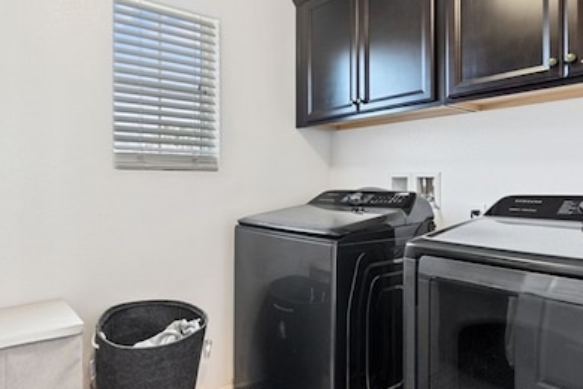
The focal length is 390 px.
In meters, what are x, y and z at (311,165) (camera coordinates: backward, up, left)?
(-2.57, 0.19, -0.11)

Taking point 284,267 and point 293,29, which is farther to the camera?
point 293,29

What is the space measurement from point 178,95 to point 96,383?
1.39 metres

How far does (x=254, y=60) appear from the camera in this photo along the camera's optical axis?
2.26 m

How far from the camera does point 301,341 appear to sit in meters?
1.74

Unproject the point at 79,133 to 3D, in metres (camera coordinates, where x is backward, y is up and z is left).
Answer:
(-1.63, 0.27, 0.96)

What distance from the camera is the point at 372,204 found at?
2.09m

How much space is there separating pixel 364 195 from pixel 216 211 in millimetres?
804

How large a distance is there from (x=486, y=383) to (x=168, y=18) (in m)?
1.97

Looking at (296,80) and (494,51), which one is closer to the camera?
(494,51)

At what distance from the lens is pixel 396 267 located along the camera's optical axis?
1.85 m

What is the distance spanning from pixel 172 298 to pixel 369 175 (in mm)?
1357

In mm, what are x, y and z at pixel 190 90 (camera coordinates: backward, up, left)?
(-2006, 550, 544)

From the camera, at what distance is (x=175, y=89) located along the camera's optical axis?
1947 millimetres

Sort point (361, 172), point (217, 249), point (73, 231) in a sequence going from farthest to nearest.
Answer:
point (361, 172) → point (217, 249) → point (73, 231)

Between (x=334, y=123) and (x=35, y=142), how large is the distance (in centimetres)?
156

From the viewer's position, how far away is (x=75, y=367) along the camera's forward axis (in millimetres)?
1284

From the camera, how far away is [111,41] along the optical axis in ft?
5.60

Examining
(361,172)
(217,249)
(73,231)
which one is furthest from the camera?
(361,172)

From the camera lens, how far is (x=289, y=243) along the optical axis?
1789 millimetres

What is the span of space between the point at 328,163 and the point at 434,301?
1.54 meters

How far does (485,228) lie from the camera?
1469 millimetres

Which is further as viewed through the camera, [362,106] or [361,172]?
[361,172]
